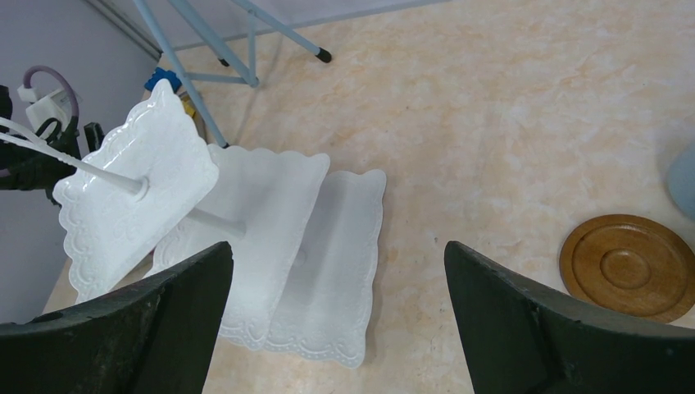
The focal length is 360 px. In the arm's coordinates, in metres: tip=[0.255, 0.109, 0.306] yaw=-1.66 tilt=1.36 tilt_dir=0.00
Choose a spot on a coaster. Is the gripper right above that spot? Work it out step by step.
Coaster: at (627, 267)
Going straight down, the gripper lands at: (446, 330)
Offset right in the image ≈ 0.182 m
Offset up in the image ≈ 0.048 m
Image right, in the arm's axes = (cos(yaw), sin(yaw)) = (cos(-1.66), sin(-1.66)) = (-0.089, -0.996)
Image up, in the arm's axes = (-sin(yaw), cos(yaw)) = (0.996, -0.089)
Move = offset right · image right + offset up · image up = 0.182 · (-0.089, -0.996) + 0.048 · (0.996, -0.089) = (0.032, -0.186) m
Target = tip + move = (0.255, 0.109) + (0.032, -0.186) = (0.287, -0.077) m
Distance to move = √(0.032² + (-0.186)²) = 0.189 m
Lined up (within 0.02 m)? 0.189 ≥ 0.02, so no
